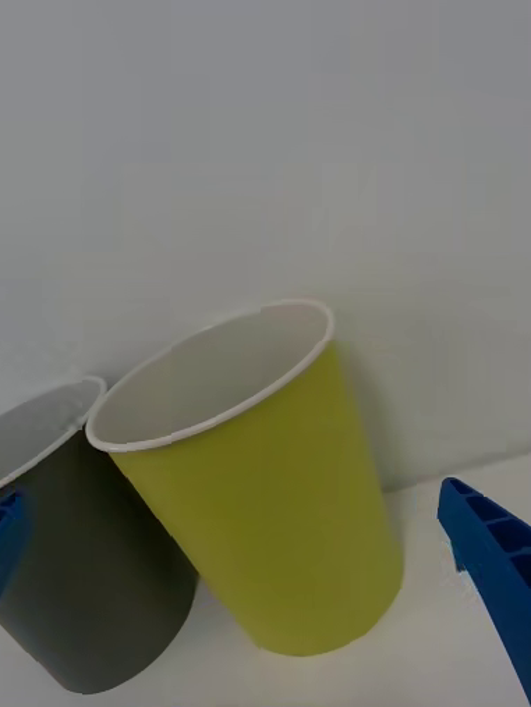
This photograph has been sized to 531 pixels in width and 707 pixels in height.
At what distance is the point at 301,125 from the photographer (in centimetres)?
43.3

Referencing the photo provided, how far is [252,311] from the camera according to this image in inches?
19.21

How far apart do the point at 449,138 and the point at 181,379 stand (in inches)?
11.80

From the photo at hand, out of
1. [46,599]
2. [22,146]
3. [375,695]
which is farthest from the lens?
[22,146]

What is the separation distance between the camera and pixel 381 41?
1.325ft

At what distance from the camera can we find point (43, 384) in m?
0.560

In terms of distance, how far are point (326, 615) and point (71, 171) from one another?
0.421 meters

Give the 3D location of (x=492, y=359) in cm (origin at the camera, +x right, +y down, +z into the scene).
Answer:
(20.2, 0.5, 49.8)

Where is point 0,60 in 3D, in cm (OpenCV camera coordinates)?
(-22.2, -24.7, 43.9)

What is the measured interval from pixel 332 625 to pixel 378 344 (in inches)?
9.30

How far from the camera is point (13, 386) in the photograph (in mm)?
565

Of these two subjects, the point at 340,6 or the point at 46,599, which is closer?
the point at 340,6

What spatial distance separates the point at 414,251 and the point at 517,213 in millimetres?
84

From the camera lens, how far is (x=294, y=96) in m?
0.425

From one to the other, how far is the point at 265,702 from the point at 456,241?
391 millimetres

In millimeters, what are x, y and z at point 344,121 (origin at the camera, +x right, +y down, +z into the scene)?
(62, -183, 429)

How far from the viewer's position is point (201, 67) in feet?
1.389

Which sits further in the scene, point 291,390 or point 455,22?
point 455,22

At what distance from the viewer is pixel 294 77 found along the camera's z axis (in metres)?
0.419

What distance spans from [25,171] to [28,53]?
0.317 ft

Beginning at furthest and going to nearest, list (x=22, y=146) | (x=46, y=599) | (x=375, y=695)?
1. (x=22, y=146)
2. (x=46, y=599)
3. (x=375, y=695)

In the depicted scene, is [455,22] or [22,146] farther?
[22,146]

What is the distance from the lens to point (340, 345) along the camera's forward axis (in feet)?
1.662
